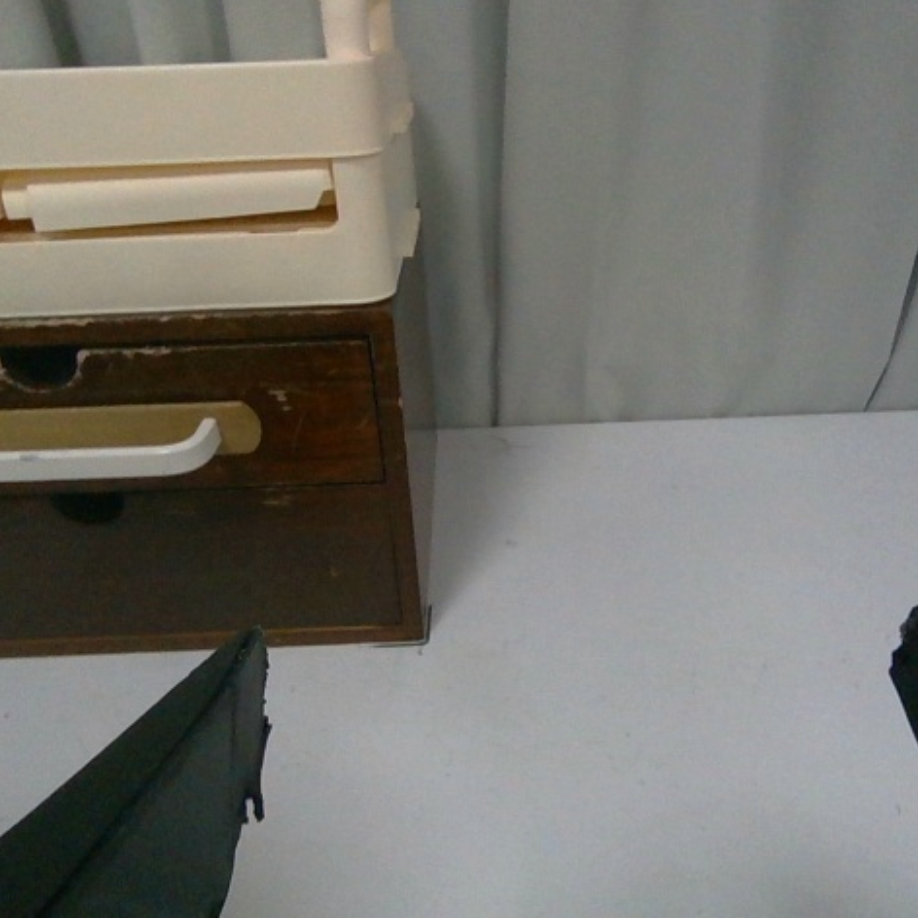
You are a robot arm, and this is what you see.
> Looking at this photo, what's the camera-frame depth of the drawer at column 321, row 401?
38.0 centimeters
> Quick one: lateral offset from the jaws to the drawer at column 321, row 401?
9.0 centimeters to the left
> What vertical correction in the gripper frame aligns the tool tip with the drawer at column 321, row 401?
9.6 centimeters down
